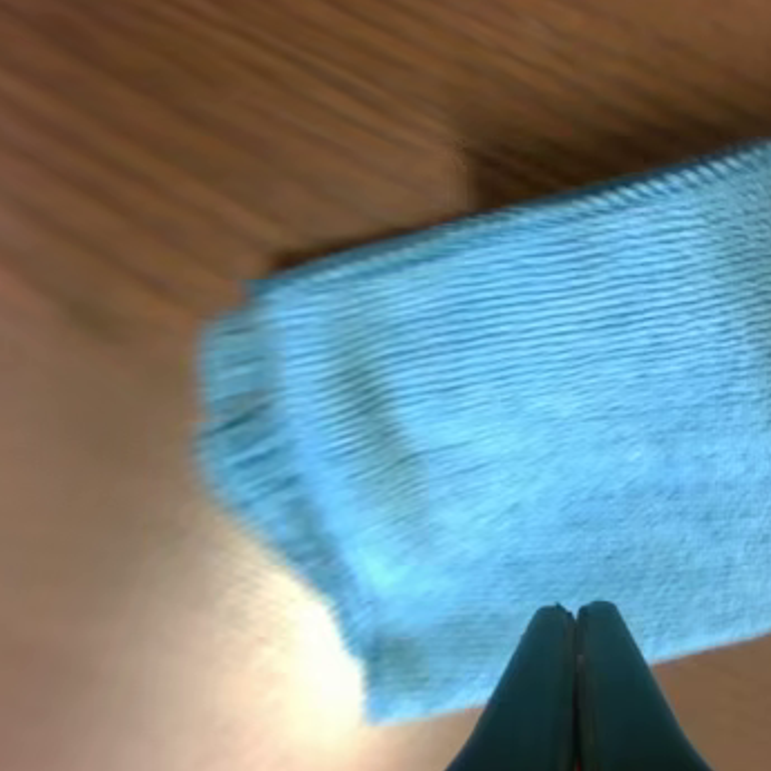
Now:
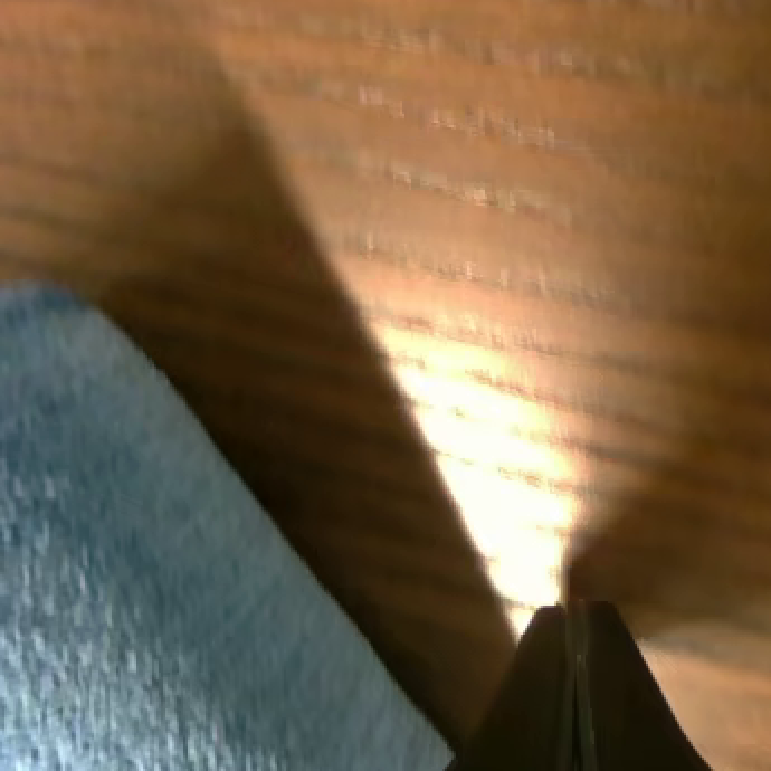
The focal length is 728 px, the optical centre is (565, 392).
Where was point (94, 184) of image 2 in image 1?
[762, 96]
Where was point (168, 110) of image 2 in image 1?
out of view
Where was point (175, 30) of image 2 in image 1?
out of view
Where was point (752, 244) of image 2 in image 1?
out of view
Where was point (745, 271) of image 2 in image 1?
out of view
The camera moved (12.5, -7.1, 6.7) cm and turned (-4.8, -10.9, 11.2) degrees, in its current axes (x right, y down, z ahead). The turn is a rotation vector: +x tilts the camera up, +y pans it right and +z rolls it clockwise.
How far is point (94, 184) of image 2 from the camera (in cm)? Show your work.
In image 1: (762, 96)
Lens distortion: small
Without the rotation = (762, 96) rotated by (4.8, 10.9, -11.2) degrees = (855, -52)
Parallax in x = 855 - 94 = 761 px
Pixels from centre = 855 - 565 = 290 px
Depth = (focal length × move right - pixels from centre × move ahead) / parallax = (728 × 12.5 - 290 × 6.7) / 761 = (9100 - 1943) / 761 = 7157 / 761 = 9.4 cm
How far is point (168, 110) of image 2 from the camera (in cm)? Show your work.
In image 1: out of view, so can't triangulate
Estimated depth ≈ 8.7 cm
